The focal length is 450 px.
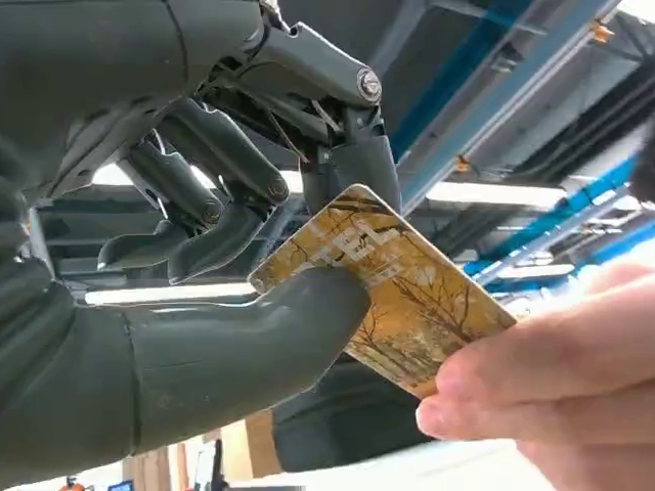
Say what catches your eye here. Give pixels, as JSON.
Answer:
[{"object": "card", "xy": [388, 297]}]

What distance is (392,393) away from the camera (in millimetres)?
577

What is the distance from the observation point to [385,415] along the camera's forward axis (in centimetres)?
56.9

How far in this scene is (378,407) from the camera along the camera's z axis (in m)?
0.573

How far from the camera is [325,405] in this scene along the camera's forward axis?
58.0 centimetres
